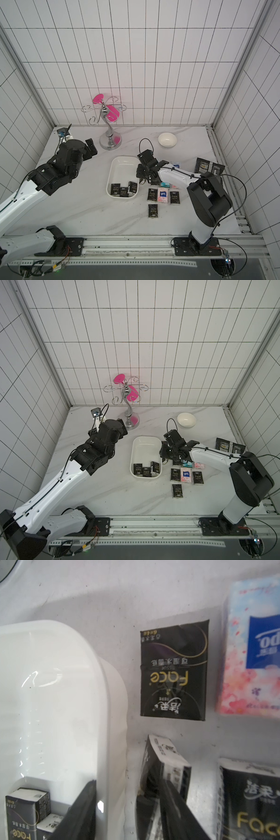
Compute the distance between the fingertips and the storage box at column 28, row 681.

15.9 cm

